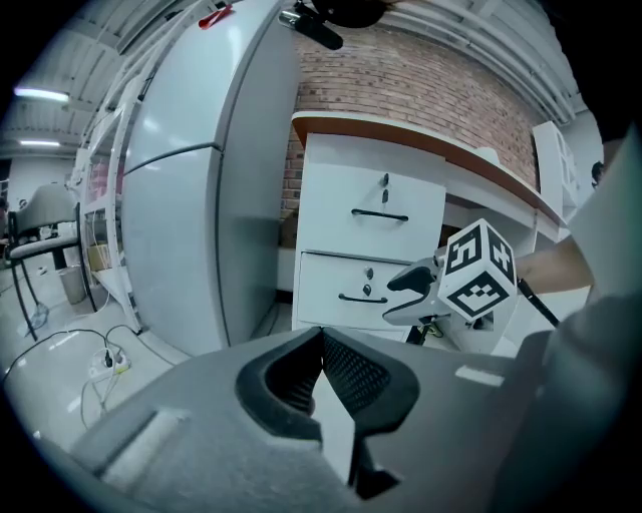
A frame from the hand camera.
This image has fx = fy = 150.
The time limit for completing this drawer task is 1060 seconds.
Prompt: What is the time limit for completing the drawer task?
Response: The time limit is 1060 seconds.

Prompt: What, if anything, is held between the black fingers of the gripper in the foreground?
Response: The foreground gripper is not holding anything.

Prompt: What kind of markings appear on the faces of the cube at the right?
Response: Black-and-white square marker patterns

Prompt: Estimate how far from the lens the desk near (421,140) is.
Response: 23.6 cm.

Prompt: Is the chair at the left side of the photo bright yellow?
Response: No, it is not.

